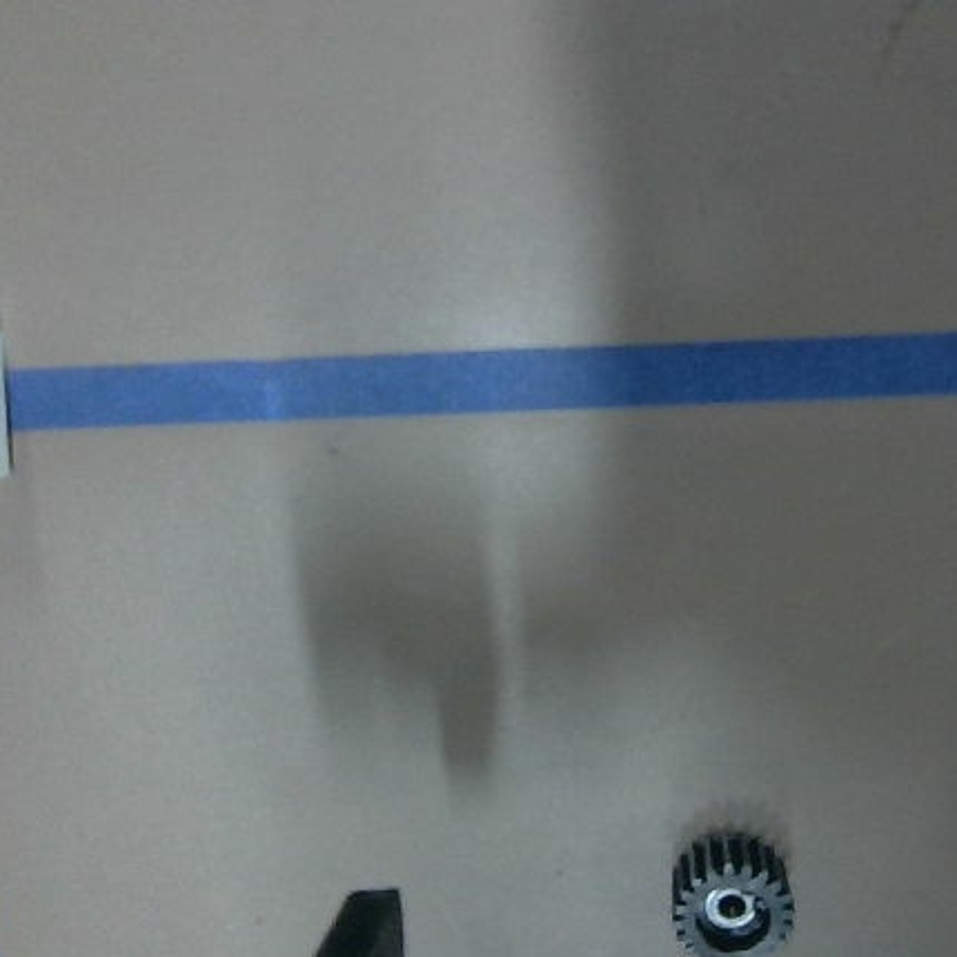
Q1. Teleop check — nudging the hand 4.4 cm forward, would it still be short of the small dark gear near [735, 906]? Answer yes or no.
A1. no

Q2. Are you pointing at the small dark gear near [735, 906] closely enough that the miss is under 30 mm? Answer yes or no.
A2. yes

